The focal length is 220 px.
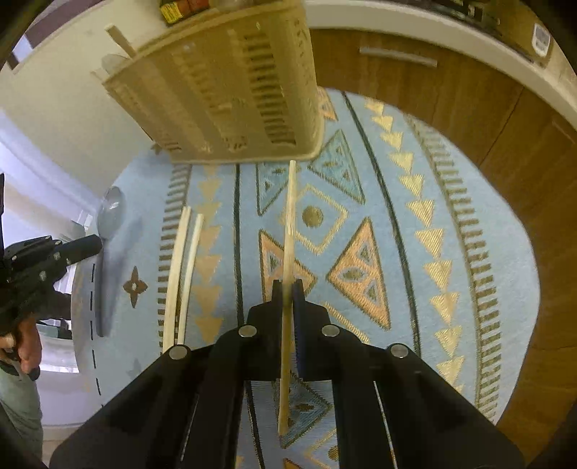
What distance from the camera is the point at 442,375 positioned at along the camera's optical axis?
0.118 m

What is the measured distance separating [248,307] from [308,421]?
109 millimetres

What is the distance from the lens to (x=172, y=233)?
210 millimetres

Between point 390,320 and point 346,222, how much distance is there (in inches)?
3.42

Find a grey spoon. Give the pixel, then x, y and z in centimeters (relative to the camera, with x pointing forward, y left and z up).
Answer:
[109,213], at (25.2, 26.7, 3.3)

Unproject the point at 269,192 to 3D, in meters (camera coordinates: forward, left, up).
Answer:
(0.202, 0.017, 0.039)

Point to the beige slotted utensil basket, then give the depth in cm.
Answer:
(230, 94), 13.7 cm

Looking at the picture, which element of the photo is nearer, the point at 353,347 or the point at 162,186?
the point at 353,347

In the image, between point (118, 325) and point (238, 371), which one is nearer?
point (238, 371)

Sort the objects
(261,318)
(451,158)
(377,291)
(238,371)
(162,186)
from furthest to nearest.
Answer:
1. (162,186)
2. (451,158)
3. (377,291)
4. (261,318)
5. (238,371)

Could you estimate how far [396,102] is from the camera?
14.07 inches

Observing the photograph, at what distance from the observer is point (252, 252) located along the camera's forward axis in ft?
0.607

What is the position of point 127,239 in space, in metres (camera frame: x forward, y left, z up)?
(0.225, 0.200, -0.006)

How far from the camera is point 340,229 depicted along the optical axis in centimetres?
17.7

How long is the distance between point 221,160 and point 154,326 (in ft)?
0.619

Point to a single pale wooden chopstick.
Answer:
(290, 224)

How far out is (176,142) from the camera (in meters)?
0.206

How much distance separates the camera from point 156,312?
18.4 centimetres

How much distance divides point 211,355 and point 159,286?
164 millimetres

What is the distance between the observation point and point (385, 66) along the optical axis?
28.8cm
